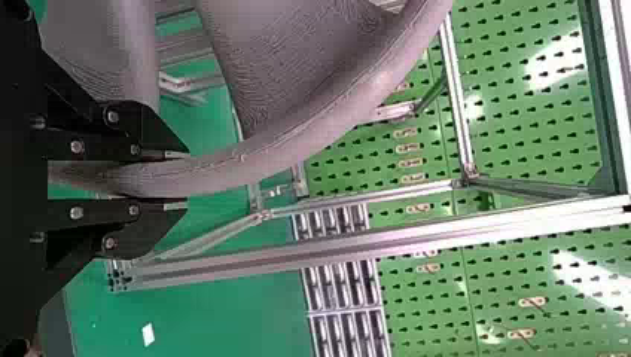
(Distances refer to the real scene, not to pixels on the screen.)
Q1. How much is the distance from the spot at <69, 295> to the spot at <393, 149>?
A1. 37.0 inches

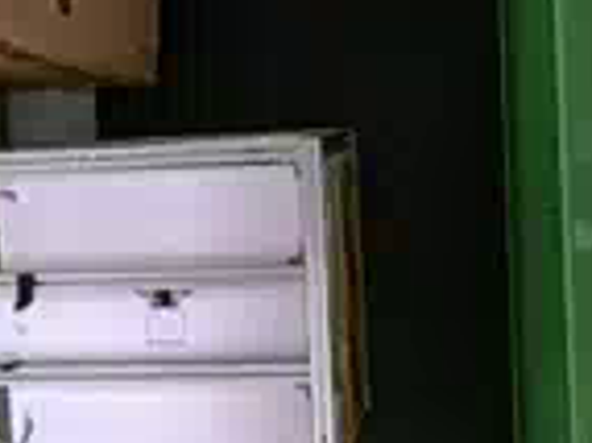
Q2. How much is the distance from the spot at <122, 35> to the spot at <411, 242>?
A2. 19.0 inches

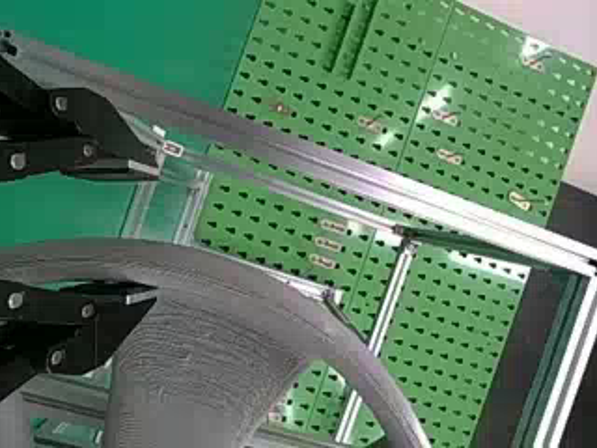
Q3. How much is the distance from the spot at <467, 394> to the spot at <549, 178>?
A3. 27.6 inches

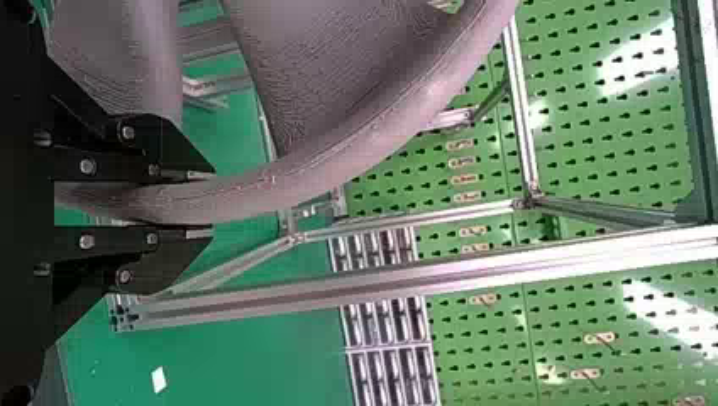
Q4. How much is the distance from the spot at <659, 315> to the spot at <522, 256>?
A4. 42.2 inches

